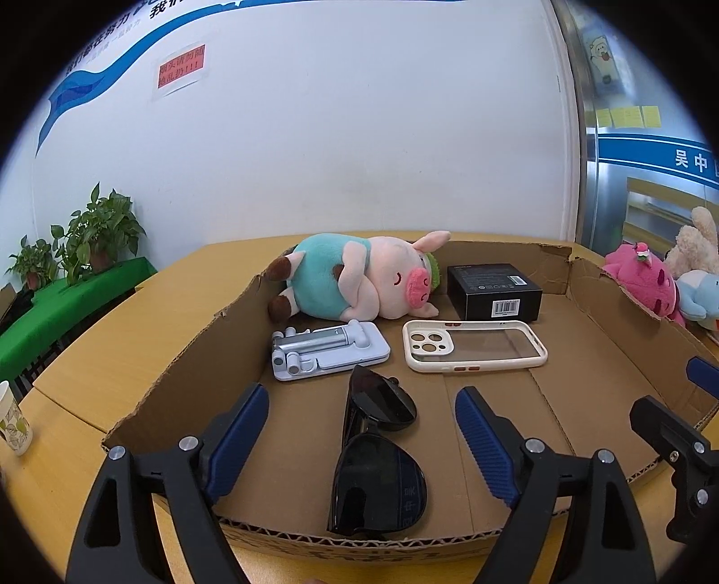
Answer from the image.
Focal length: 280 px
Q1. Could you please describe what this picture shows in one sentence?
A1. A shallow cardboard box on a wooden table holds a pig plush, a folding stand, a phone case, a black box and a pair of sunglasses, with gripper jaws in the foreground and potted plants off to the left.

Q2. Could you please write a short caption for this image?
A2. A robot gripper reaches toward assorted items in a cardboard box.

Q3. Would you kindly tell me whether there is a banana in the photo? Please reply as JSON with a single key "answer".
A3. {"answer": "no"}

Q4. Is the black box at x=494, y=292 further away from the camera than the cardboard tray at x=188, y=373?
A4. Yes

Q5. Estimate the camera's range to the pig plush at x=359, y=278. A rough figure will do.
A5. About 275 millimeters from the camera.

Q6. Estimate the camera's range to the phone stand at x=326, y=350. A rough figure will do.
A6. I'd estimate 246 millimeters.

